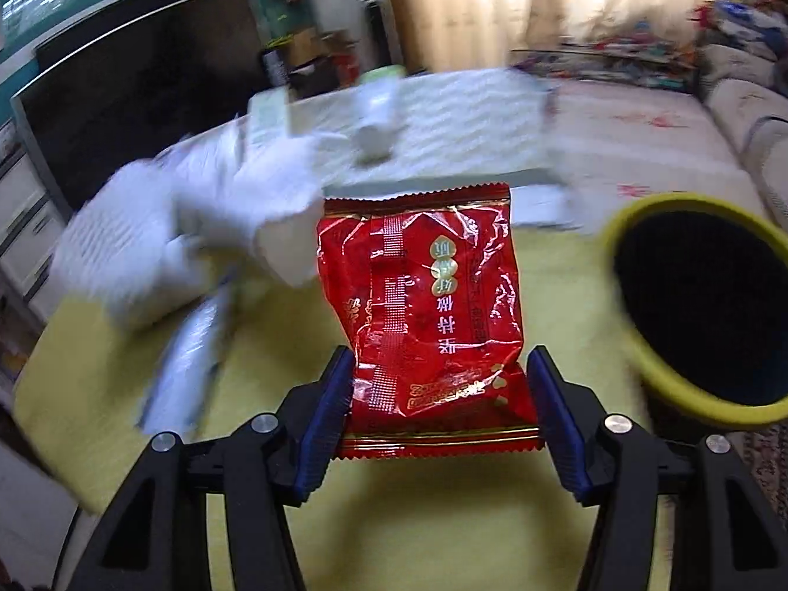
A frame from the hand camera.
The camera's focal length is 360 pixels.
For the red snack wrapper near <432, 304>, is its width over 1 in? (yes/no)

yes

What is the depth value of the red snack wrapper near <432, 304> in inches? A rough figure will do.

5 in

Depth of the yellow tablecloth near <443, 554> from the viewer in inches? A rough figure will do.

4 in

